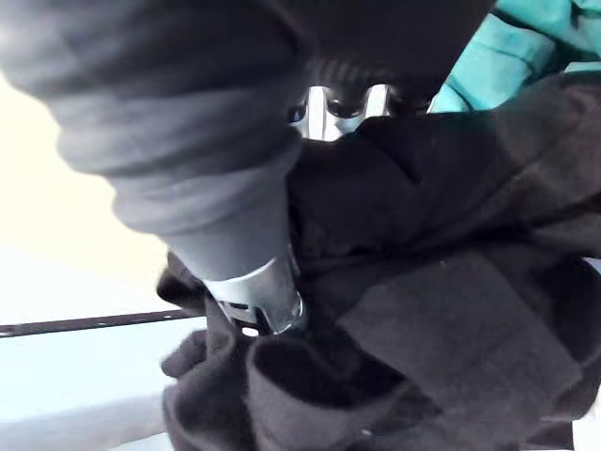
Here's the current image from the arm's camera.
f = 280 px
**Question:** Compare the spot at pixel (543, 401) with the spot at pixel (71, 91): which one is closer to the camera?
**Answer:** spot at pixel (71, 91)

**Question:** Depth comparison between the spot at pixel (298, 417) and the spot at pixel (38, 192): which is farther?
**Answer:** spot at pixel (38, 192)

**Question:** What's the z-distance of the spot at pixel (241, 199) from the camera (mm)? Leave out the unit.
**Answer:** 50

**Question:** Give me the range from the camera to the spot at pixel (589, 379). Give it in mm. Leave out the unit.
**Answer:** 97

